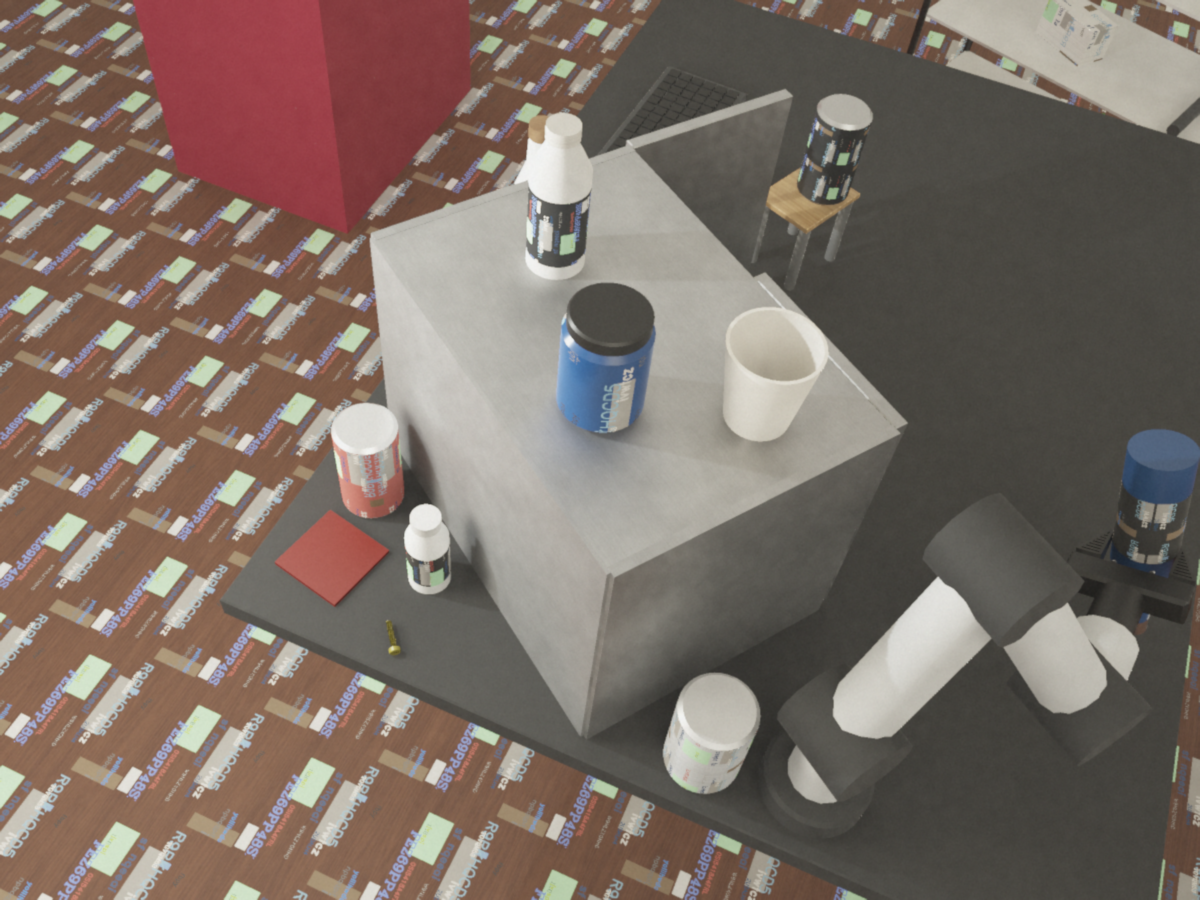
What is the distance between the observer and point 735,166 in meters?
1.295

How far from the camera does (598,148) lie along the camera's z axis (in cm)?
165.1

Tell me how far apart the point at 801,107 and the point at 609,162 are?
0.689 m

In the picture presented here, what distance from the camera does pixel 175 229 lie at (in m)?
2.489

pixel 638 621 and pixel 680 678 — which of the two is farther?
pixel 680 678

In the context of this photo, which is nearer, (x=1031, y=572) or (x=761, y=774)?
(x=1031, y=572)

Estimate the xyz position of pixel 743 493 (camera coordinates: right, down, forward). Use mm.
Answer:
(115, 35, 932)

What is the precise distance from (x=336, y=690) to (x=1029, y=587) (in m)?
1.314

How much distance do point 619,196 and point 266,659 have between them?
112.6 centimetres

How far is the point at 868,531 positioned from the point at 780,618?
182mm

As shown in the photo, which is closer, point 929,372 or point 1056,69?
point 929,372

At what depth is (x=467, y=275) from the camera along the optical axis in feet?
3.462

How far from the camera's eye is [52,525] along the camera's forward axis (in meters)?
2.029

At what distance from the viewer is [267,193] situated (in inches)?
99.44

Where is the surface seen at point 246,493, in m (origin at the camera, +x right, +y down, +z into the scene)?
(-0.638, 0.079, 2.100)

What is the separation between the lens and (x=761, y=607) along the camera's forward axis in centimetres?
111.6

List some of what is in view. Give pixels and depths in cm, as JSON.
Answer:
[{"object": "bottle", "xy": [1154, 502], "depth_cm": 105.6}, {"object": "can", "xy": [834, 149], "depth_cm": 137.4}]

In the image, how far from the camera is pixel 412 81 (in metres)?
2.540
